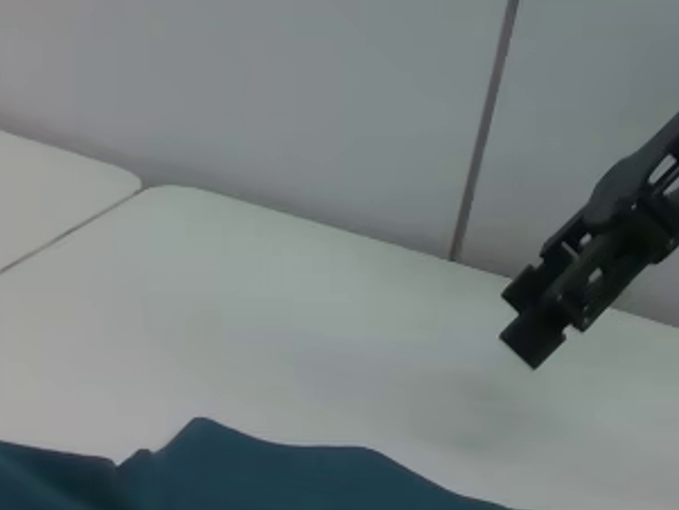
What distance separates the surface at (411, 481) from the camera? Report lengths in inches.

21.9 in

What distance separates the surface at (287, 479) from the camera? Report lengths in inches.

21.3 in

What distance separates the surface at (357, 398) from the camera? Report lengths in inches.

24.8 in

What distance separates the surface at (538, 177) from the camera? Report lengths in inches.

31.6 in

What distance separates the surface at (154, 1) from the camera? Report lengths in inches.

32.7 in

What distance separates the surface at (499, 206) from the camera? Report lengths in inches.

32.1 in

